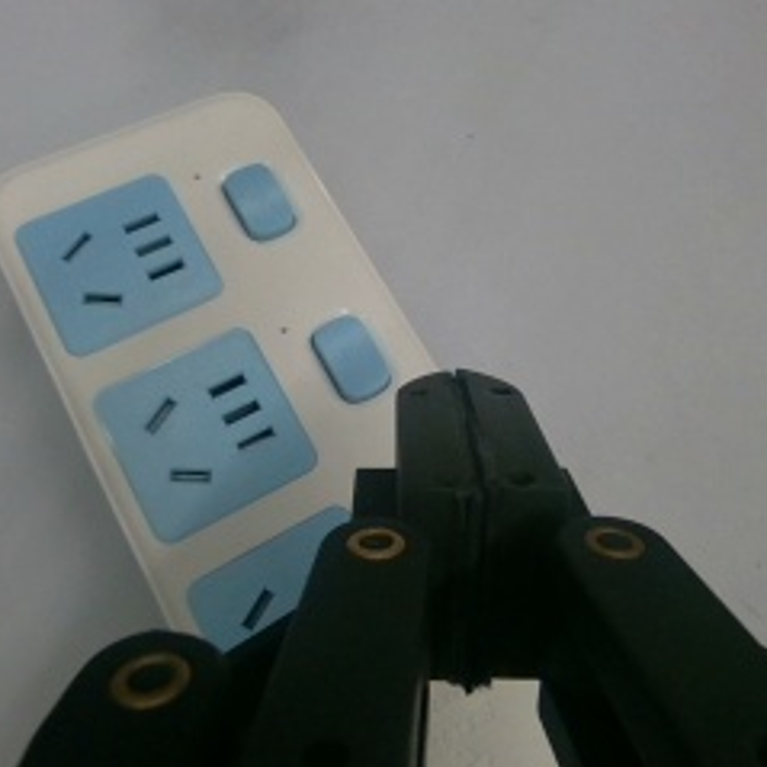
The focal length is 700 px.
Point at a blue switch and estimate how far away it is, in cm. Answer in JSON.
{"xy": [255, 190], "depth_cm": 15.4}
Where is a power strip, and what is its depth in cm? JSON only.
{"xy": [229, 344], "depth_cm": 14.4}
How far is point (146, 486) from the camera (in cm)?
13.3
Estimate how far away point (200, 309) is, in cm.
14.6
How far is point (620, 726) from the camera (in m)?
0.061
